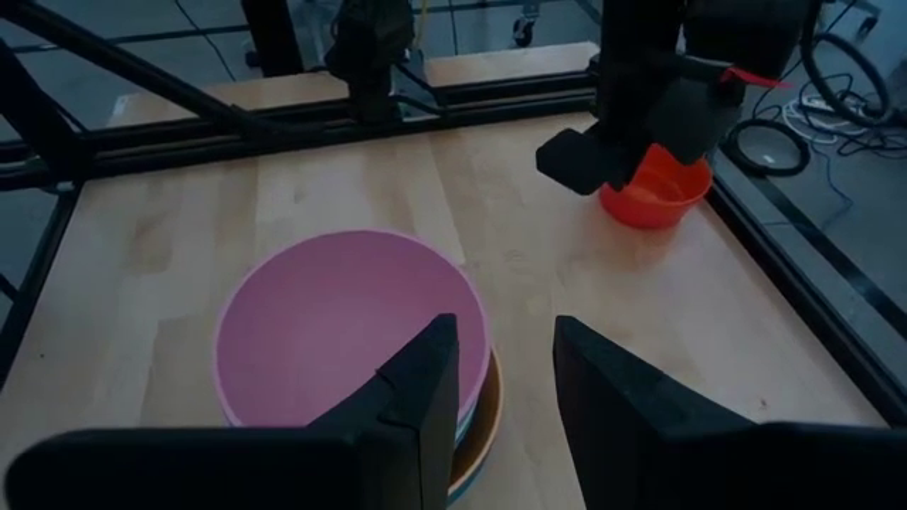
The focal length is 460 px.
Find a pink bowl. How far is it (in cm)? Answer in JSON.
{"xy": [337, 299], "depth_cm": 31.4}
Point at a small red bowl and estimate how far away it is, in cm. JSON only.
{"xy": [669, 184], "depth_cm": 54.0}
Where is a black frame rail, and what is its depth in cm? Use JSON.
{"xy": [61, 157], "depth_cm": 52.7}
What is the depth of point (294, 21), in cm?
83.8
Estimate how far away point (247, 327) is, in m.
0.266
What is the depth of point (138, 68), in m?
0.474
